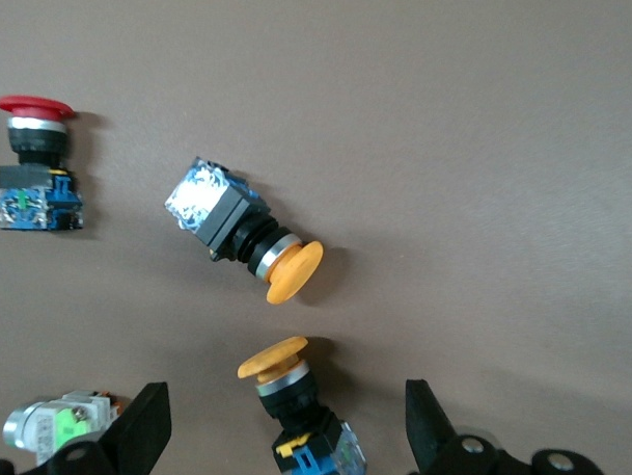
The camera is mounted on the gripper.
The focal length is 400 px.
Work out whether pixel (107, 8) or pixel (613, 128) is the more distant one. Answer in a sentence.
That would be pixel (107, 8).
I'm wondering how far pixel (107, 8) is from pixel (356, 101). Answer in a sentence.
That's roughly 17.2 cm.
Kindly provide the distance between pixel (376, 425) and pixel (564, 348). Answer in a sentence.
The distance is about 9.9 cm.
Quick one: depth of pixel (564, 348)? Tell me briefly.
18.7 cm, roughly.
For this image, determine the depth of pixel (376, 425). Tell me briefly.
Somewhere near 20.8 cm.
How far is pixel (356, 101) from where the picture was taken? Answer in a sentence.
I'd say 21.2 cm.
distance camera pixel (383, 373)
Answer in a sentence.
It's roughly 20.7 cm from the lens.
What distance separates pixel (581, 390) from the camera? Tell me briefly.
Close to 18.5 cm.
